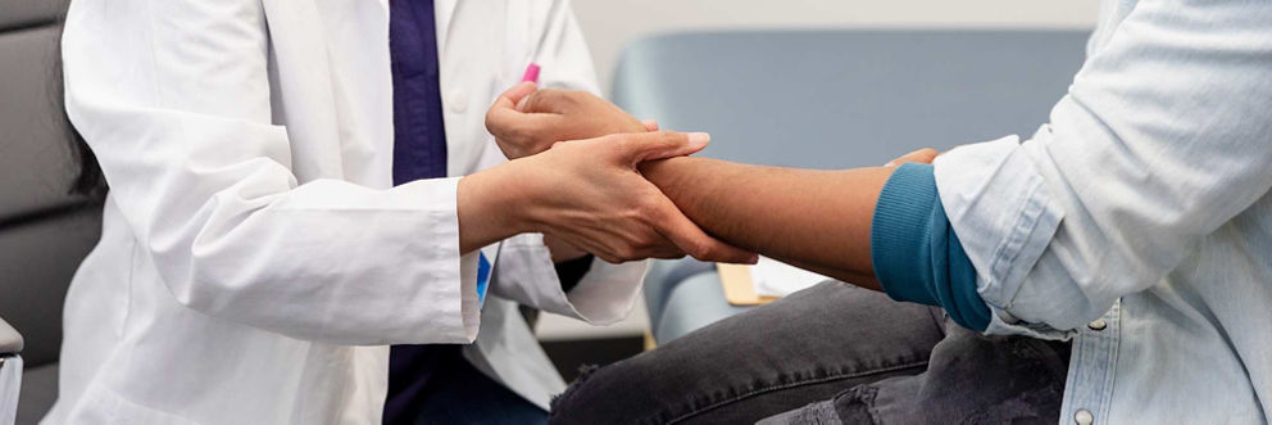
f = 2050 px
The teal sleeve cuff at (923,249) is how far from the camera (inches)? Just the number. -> 50.8
